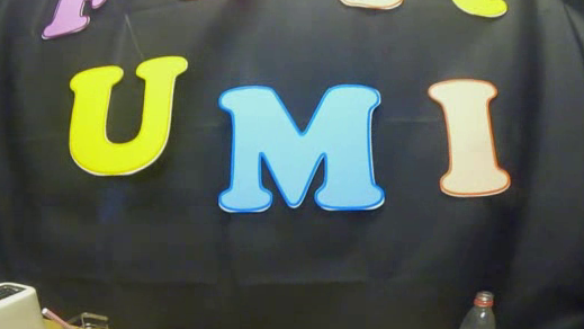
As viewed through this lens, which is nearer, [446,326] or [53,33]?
[446,326]

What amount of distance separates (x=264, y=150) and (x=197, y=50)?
13.17 inches

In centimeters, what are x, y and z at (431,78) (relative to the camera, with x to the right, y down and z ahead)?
(31.7, -23.1, 77.1)

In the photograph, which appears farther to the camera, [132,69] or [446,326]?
[132,69]

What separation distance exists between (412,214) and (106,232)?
69.2cm

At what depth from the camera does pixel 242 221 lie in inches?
29.48

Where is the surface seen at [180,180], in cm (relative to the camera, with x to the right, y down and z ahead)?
(-24.4, 3.7, 76.7)

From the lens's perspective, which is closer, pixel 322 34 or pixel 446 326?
pixel 446 326

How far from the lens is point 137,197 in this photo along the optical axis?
76.5 centimetres

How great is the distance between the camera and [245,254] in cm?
73.9

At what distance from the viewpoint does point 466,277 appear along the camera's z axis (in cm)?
69.4

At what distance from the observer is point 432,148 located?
745 mm

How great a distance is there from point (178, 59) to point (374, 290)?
74.5 cm

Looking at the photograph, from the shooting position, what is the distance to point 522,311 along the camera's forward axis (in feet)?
2.148

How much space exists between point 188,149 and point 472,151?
2.043 ft

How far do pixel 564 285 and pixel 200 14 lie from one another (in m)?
1.166

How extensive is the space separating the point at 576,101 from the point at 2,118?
154.9cm

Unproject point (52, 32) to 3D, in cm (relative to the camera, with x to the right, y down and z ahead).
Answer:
(-72.1, -48.4, 86.0)

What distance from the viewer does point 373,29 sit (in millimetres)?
802

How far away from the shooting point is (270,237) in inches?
29.18

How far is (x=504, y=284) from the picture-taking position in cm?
67.9
